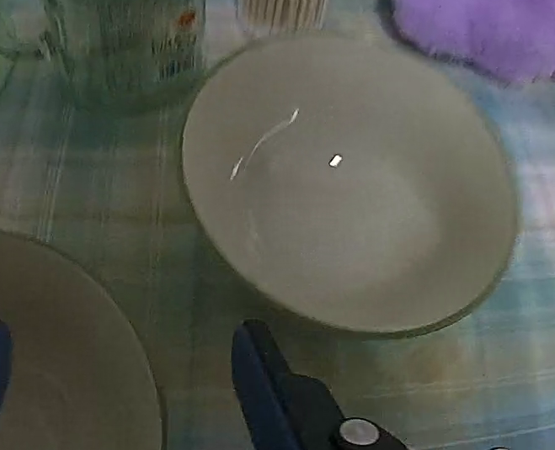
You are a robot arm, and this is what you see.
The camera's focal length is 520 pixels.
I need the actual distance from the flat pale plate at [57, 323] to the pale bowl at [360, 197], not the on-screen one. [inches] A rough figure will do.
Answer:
6 inches
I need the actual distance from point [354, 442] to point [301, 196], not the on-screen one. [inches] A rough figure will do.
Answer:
6 inches
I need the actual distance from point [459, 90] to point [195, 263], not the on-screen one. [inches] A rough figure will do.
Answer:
5 inches
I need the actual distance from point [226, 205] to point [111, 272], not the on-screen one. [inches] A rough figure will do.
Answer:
3 inches
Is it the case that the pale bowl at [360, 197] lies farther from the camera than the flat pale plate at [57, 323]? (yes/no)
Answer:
Yes
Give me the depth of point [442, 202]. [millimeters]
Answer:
205 millimeters
